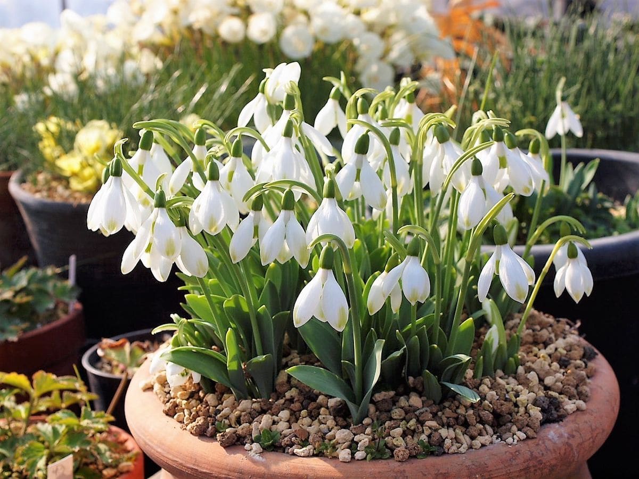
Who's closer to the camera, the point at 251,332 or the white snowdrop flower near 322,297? white snowdrop flower near 322,297
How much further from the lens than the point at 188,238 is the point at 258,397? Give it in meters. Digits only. 0.079
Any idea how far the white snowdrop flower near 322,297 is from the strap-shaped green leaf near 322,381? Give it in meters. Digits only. 0.073
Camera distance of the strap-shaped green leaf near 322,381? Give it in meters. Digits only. 0.548
